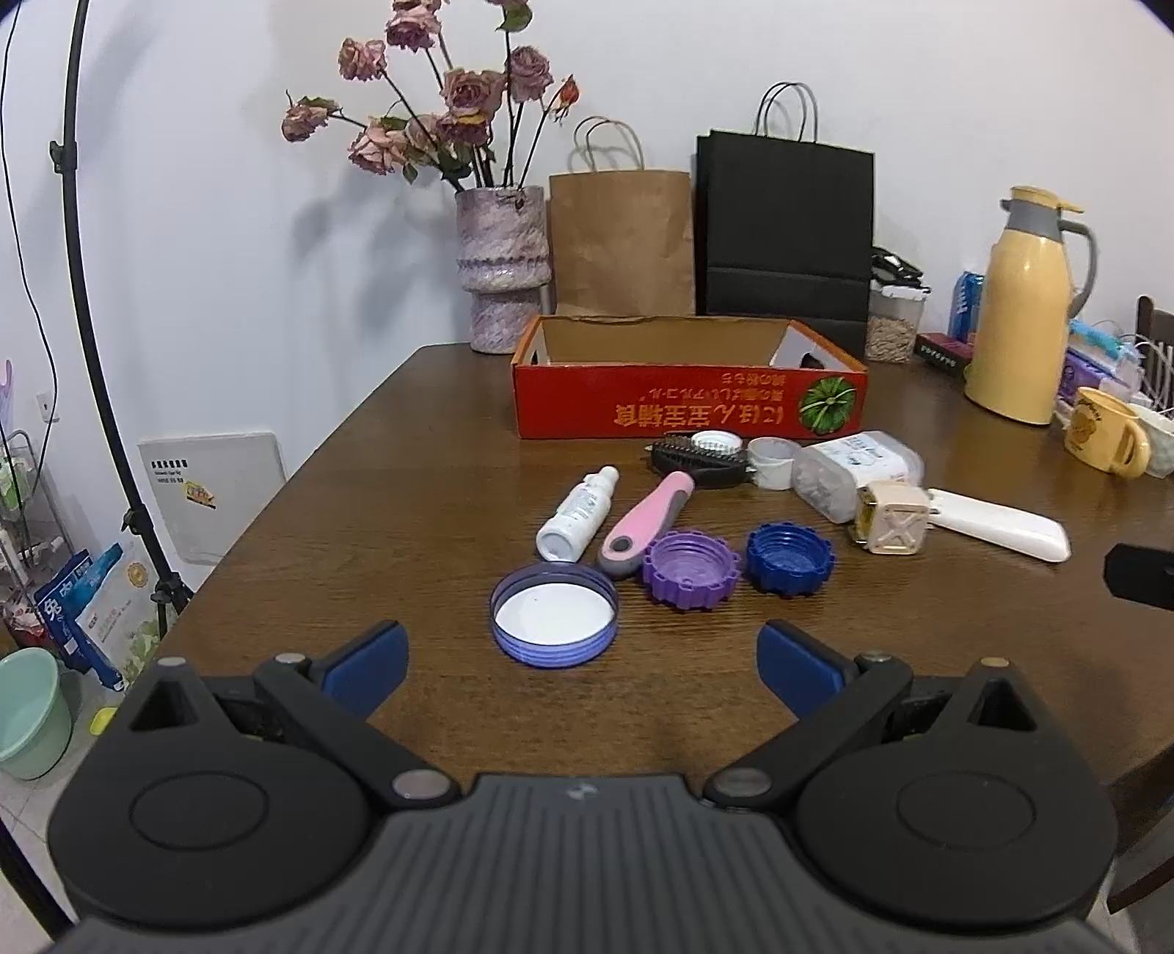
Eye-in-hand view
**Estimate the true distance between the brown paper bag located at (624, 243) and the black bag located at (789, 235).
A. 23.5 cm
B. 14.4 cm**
A.

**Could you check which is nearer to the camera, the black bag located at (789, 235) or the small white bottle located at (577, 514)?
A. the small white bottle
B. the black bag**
A.

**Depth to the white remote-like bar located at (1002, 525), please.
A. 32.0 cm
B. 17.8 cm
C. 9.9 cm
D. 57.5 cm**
A.

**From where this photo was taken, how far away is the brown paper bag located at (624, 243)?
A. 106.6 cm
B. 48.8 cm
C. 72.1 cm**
C.

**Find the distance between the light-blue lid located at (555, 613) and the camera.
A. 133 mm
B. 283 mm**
B.

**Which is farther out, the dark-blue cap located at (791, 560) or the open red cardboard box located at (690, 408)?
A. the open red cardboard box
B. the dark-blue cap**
A.

